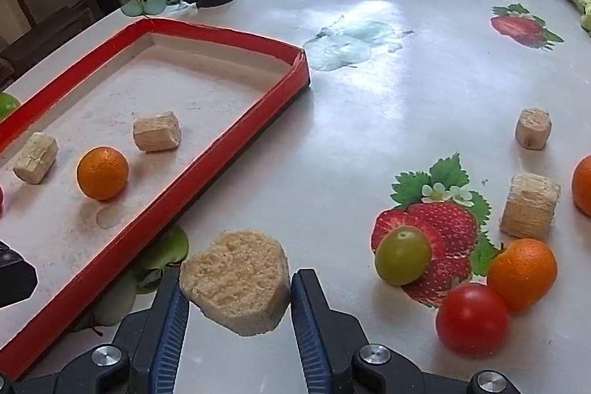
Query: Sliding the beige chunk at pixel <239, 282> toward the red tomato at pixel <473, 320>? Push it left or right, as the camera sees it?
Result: Right.
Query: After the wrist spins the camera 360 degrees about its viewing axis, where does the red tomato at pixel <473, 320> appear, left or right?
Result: Right.
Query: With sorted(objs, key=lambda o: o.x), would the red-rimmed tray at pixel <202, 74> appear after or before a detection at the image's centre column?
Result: Before.
